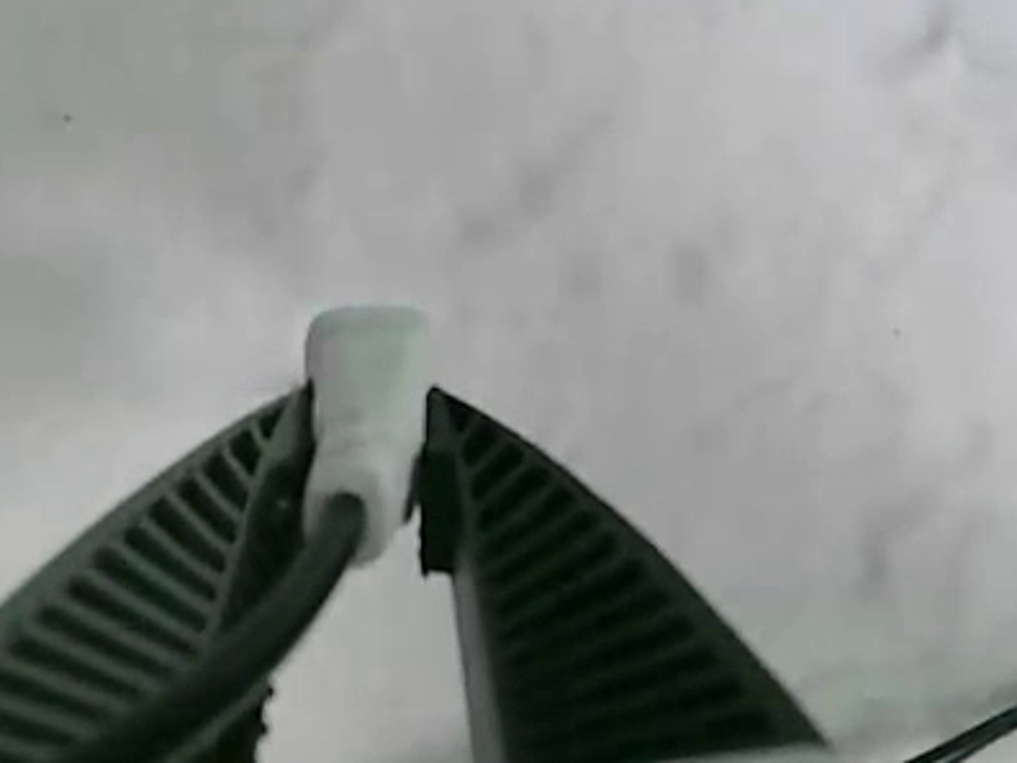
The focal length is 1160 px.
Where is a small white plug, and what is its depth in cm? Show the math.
Location: (365, 366)
Opposite edges: (314, 436), (422, 436)
Apparent size = 422 - 314 = 108 px
True size ≈ 1.2 cm
Distance from the camera = focal length × true size / apparent size = 1160 × 1.2 / 108 = 12.9 cm
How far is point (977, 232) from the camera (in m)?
0.19
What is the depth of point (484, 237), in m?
0.17
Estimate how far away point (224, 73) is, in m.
0.16
